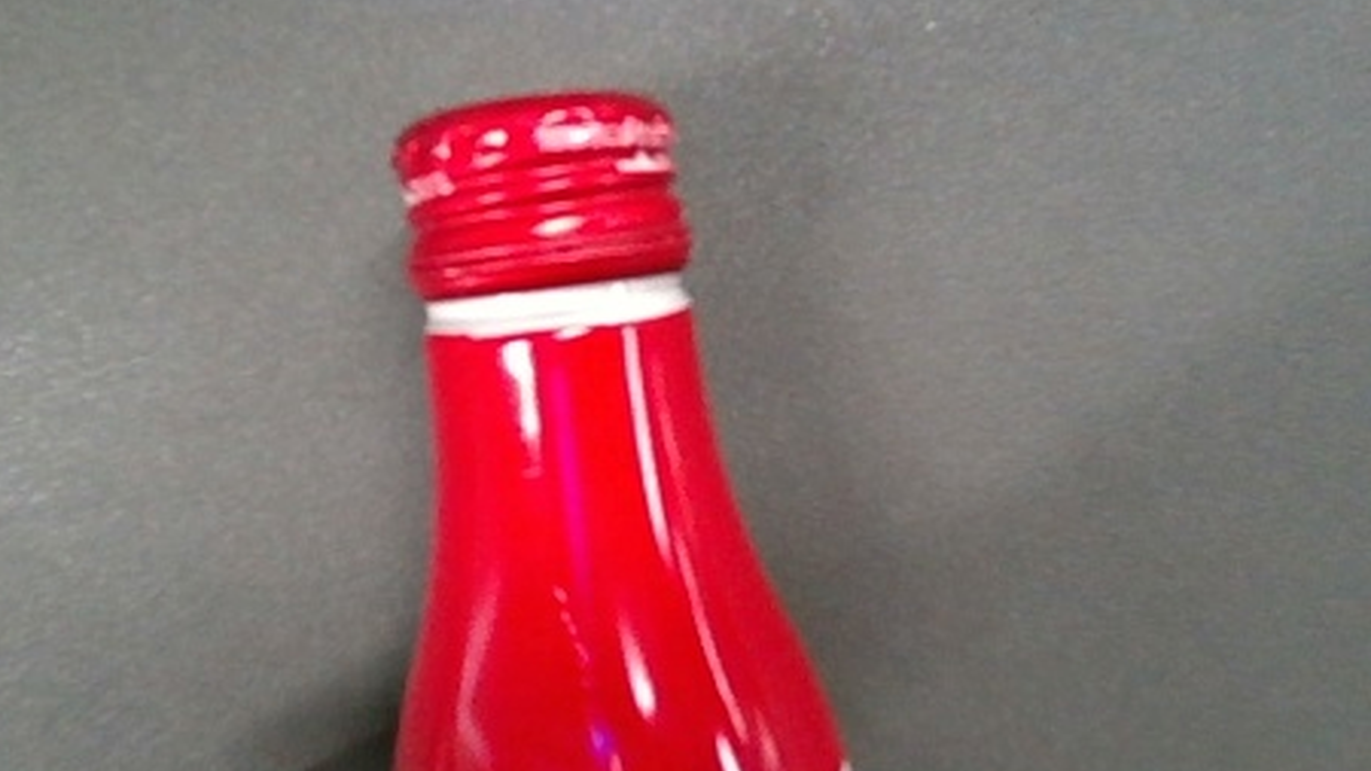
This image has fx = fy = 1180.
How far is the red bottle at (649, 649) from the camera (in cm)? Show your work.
Physical span ~ 4.1 cm
Edge pixels: (414, 667), (794, 638)
Span in the image = sqrt((794 - 414)**2 + (667 - 638)**2) = 381 px
Distance = focal length * physical span / span in the image = 1180 * 4.1 / 381 = 12.7 cm
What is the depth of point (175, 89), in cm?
13.4
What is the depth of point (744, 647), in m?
0.120
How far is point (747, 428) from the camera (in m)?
0.143
